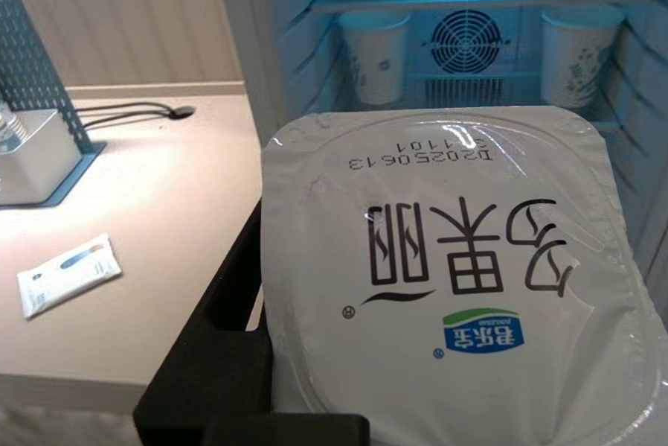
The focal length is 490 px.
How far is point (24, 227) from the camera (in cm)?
76.4
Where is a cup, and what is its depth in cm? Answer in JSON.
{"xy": [580, 27], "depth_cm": 44.2}
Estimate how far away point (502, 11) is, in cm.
53.8
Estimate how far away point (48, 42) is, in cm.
104.7
